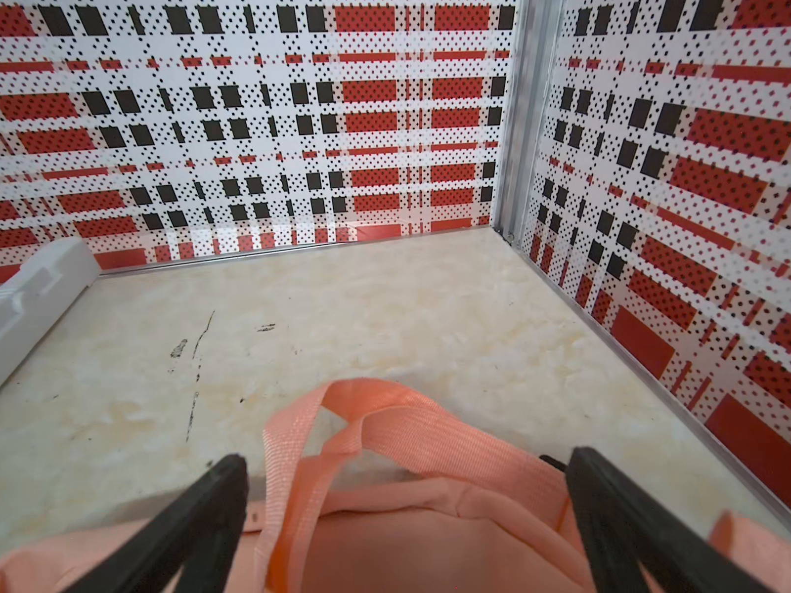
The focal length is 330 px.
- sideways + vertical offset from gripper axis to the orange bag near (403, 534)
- Left 2 mm; down 94 mm.
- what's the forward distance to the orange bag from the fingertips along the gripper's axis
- 39 mm.
